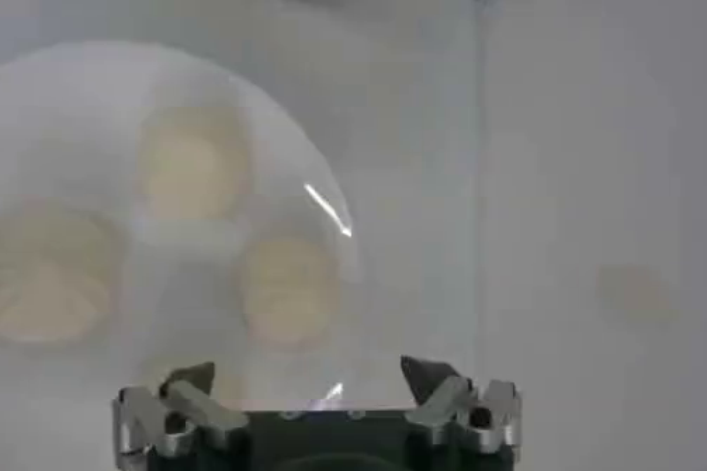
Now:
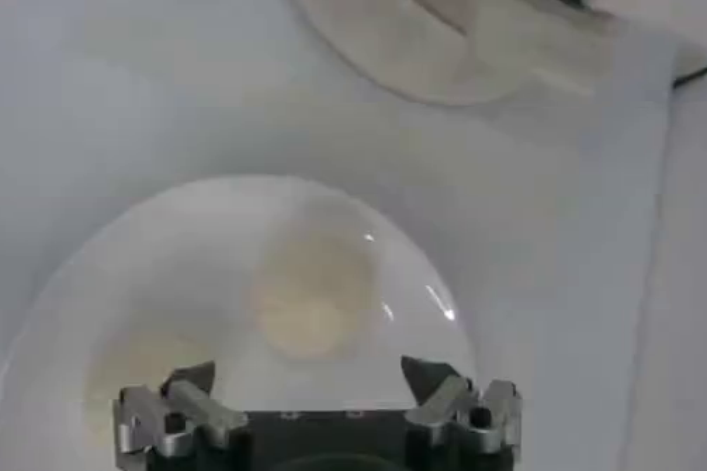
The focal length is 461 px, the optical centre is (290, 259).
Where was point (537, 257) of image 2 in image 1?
[391, 136]
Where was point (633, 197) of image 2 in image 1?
[459, 86]
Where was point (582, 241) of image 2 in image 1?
[425, 122]
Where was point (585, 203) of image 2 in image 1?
[423, 89]
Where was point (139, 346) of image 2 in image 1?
[18, 226]
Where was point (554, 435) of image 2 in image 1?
[425, 287]
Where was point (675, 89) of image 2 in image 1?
out of view
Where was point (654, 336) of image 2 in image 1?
[488, 198]
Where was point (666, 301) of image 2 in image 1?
[494, 168]
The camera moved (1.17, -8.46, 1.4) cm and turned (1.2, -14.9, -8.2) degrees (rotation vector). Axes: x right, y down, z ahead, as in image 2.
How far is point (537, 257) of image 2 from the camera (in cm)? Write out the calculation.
In image 1: (391, 136)
Lens distortion: small
With the camera's turn undone = (391, 136) rotated by (-1.2, 14.9, 8.2) degrees = (545, 160)
Shift in y = 160 - 257 = -97 px
Pixels from centre = 160 - 259 = -99 px
Depth = (focal length * move down - pixels from centre * move ahead) / shift = (461 * (-8.46) - (-99) * 1.4) / (-97) = (-3900.06 - (-138.6)) / (-97) = -3761.46 / (-97) = 38.8 cm
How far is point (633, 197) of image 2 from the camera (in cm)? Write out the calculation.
In image 1: (459, 86)
Lens distortion: small
With the camera's turn undone = (459, 86) rotated by (-1.2, 14.9, 8.2) degrees = (638, 110)
Shift in y = 110 - 197 = -87 px
Pixels from centre = 110 - 259 = -149 px
Depth = (focal length * move down - pixels from centre * move ahead) / shift = (461 * (-8.46) - (-149) * 1.4) / (-87) = (-3900.06 - (-208.6)) / (-87) = -3691.46 / (-87) = 42.4 cm
